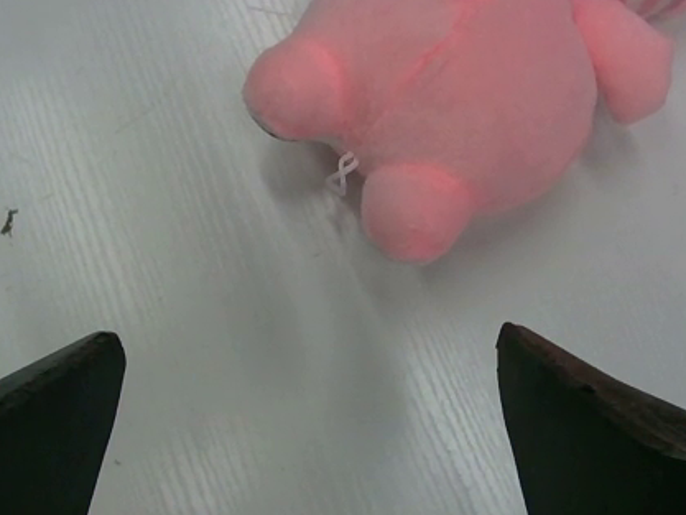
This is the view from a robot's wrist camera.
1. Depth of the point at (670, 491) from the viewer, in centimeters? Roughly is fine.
7 centimetres
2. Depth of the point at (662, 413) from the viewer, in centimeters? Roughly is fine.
9 centimetres
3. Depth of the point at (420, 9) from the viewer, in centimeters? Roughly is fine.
22 centimetres
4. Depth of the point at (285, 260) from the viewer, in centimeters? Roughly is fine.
28 centimetres
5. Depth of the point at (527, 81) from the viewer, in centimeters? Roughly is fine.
22 centimetres
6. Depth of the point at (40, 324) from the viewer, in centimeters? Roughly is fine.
28 centimetres
